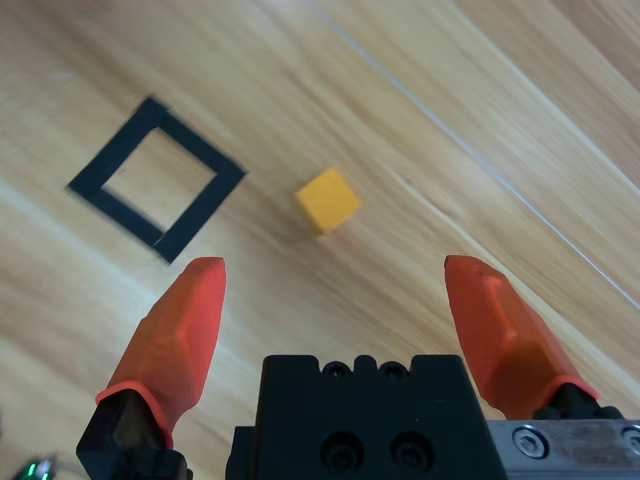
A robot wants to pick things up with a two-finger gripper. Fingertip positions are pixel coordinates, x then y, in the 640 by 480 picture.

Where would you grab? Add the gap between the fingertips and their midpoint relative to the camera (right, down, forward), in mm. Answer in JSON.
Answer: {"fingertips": [[294, 232], [350, 178]], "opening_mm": 69, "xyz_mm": [2, -38, 343]}

